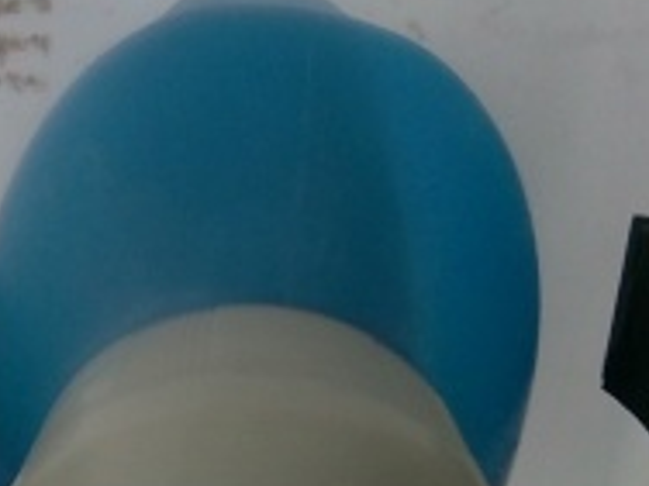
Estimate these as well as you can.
Given the surface at [529, 118] and the bottle at [253, 280], the farther one from the lens is the surface at [529, 118].
Measured from the camera, the surface at [581, 425] is 27 cm away.
Checking the surface at [554, 291] against the surface at [39, 74], the one with less depth is the surface at [39, 74].
In the depth comparison of the surface at [115, 32] and the surface at [578, 308], the closer one is the surface at [115, 32].
In the real scene, the bottle at [253, 280] and the surface at [39, 74] are separated by 18 cm, point to point.
The surface at [636, 70] appears at a camera distance of 23 cm.
The actual distance between the surface at [581, 425] and the surface at [115, 32] is close to 20 cm.
